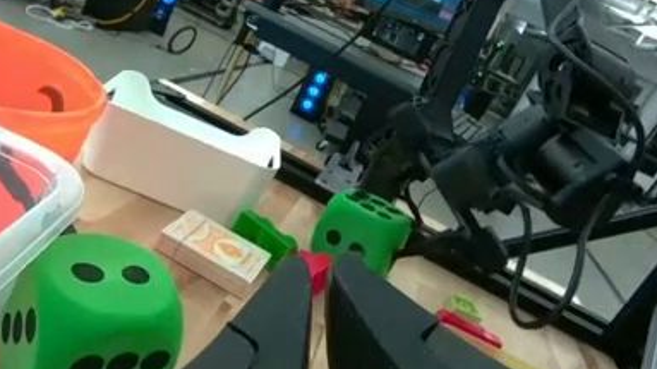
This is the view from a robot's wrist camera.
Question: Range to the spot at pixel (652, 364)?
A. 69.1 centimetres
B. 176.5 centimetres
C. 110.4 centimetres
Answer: A

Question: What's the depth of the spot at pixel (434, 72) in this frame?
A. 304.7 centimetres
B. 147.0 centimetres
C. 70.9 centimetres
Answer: C

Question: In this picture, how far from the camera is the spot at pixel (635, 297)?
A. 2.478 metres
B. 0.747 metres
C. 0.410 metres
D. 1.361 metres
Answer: B

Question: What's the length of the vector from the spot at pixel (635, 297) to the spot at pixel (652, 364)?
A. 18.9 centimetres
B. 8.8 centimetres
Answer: B

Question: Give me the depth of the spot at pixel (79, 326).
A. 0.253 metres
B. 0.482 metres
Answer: A

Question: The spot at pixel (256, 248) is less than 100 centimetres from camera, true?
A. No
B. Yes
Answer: B

